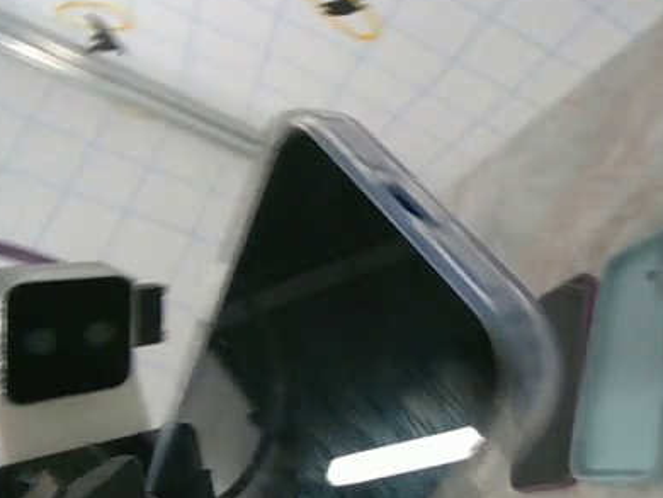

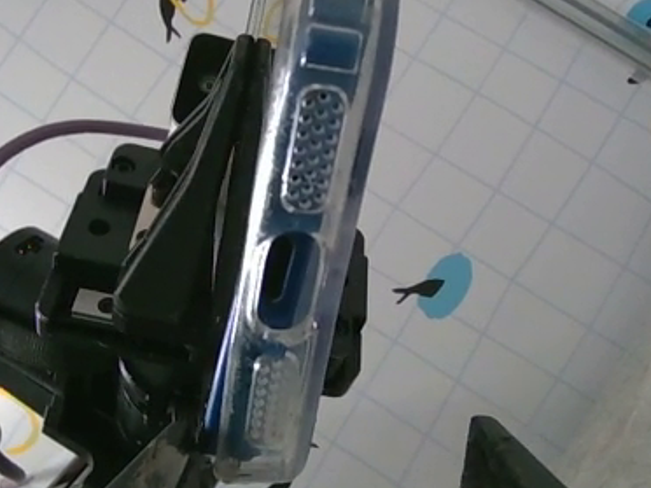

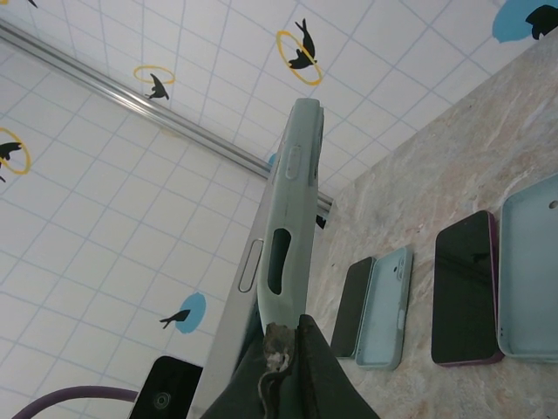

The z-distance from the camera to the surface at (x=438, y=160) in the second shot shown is 826 millimetres.
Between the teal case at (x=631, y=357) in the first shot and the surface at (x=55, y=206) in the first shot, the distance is 735 millimetres.
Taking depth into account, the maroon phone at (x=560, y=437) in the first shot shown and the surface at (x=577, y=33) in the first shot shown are 372 millimetres apart.
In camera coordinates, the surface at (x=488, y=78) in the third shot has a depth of 463 millimetres.
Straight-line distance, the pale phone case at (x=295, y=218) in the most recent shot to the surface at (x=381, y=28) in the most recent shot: 473 millimetres.
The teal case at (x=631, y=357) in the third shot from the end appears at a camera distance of 375 millimetres.
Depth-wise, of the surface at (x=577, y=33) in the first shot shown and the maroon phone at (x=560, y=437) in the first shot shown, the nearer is the maroon phone at (x=560, y=437) in the first shot shown.
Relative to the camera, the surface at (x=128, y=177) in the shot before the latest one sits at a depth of 226 millimetres.
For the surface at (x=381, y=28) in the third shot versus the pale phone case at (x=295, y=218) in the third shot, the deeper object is the surface at (x=381, y=28) in the third shot.
